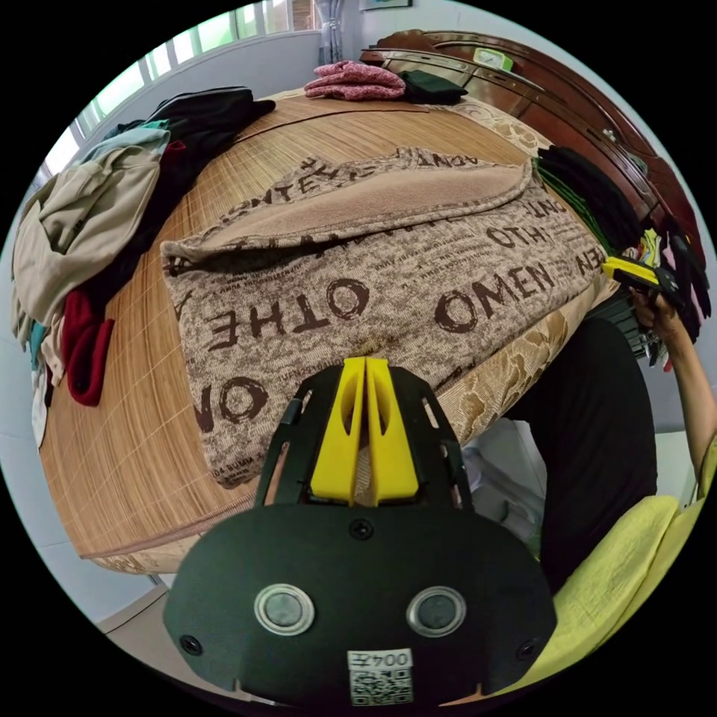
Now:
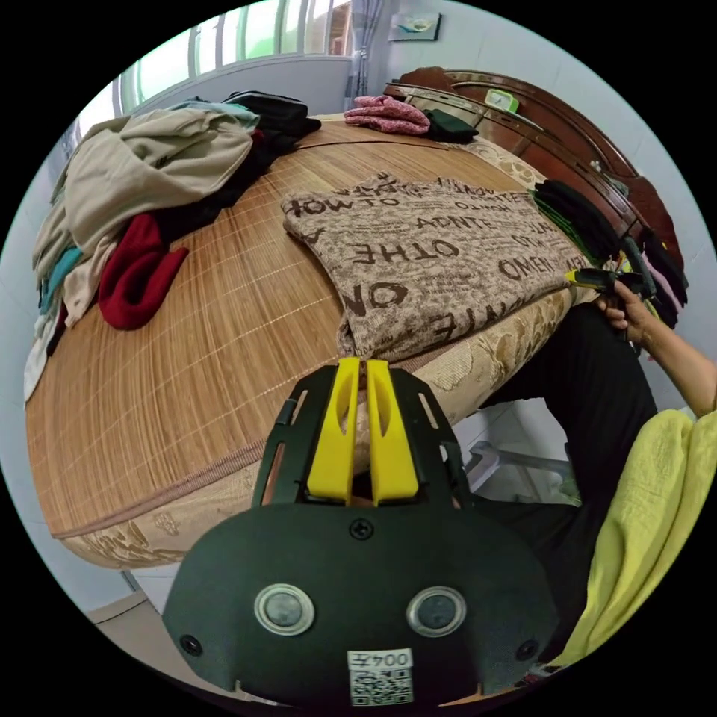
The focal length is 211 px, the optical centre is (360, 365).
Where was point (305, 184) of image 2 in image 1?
[218, 199]
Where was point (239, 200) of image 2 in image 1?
[159, 236]
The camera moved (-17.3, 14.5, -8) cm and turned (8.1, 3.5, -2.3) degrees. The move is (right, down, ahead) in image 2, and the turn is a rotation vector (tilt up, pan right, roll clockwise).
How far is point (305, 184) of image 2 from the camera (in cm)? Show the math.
Same point in image 1: (218, 199)
Lens distortion: too large to triangulate
Depth ≈ 42.2 cm
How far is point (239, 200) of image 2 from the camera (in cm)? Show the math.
Same point in image 1: (159, 236)
Lens distortion: too large to triangulate
Depth ≈ 39.1 cm
